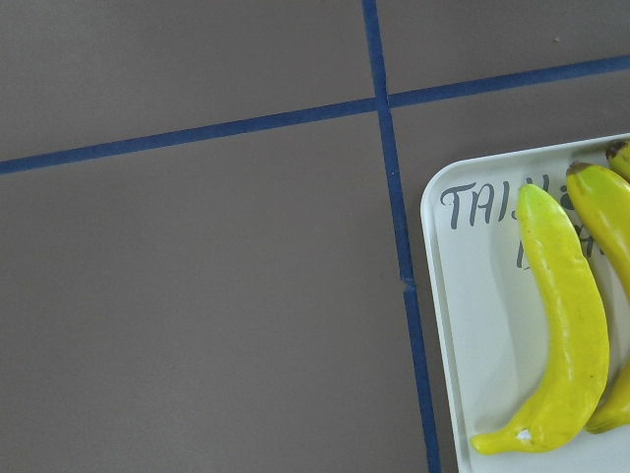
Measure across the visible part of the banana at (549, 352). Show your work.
Actual size: about 16.0 cm
Opposite edges: (530, 452), (574, 228)
Size in pixels = sqrt((574 - 530)^2 + (452 - 228)^2) = 228 px
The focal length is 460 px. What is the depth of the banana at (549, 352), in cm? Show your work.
Distance = focal length * actual size / size in pixels = 460 * 16.0 / 228 = 32.3 cm
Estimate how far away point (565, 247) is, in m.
0.307
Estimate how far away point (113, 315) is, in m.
0.363
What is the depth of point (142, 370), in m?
0.365
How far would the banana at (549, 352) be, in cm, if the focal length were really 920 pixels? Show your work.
Distance = focal length * actual size / size in pixels = 920 * 16.0 / 228 = 64.6 cm
